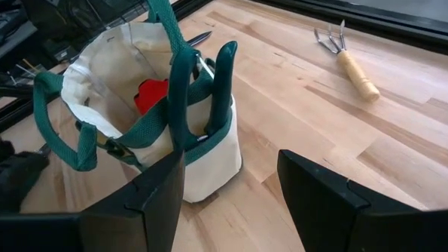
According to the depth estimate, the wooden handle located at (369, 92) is 27.2 centimetres from the camera.
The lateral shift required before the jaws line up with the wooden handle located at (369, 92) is 16.6 centimetres right.
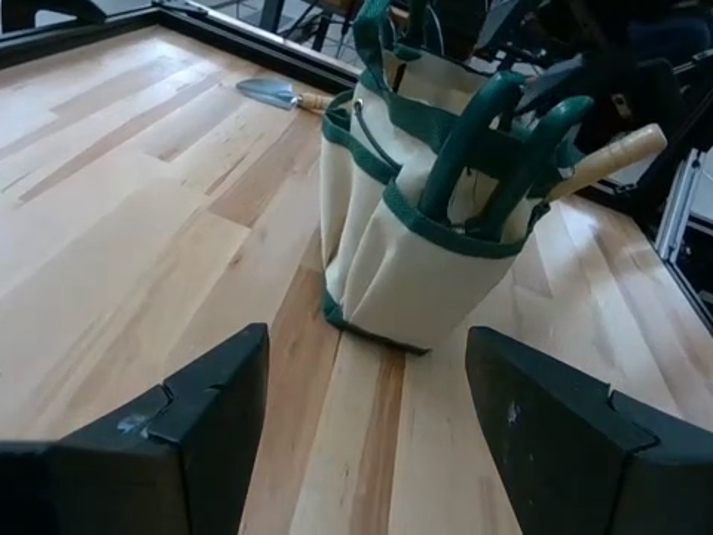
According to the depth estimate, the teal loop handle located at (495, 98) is 19.1 centimetres from the camera.
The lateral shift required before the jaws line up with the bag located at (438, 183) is 4.2 centimetres right.
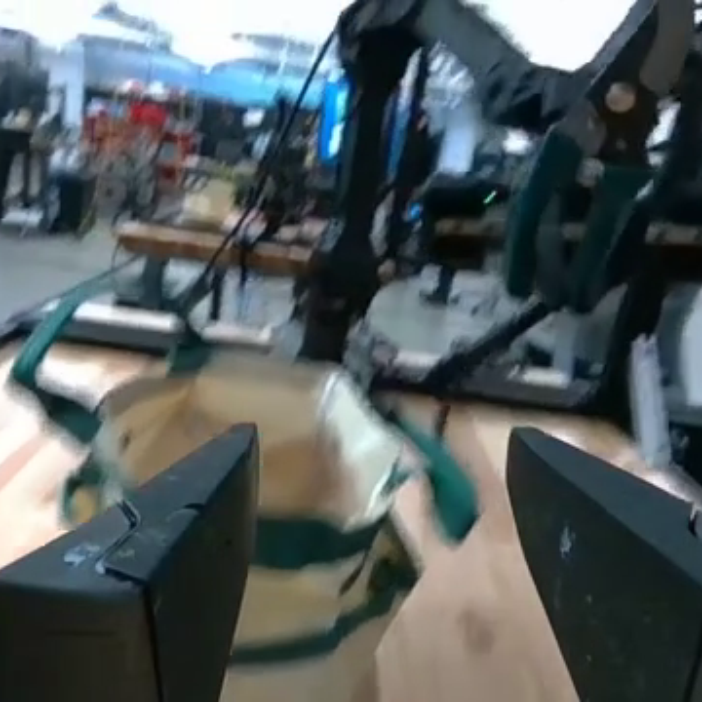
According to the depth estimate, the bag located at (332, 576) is 22.4 centimetres from the camera.
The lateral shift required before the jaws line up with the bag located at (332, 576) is 1.0 centimetres left.
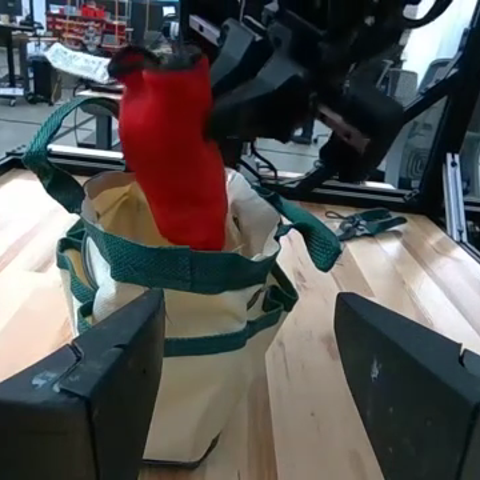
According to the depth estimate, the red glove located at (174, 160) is 20.1 centimetres from the camera.
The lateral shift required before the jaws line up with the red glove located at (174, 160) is 2.9 centimetres left.
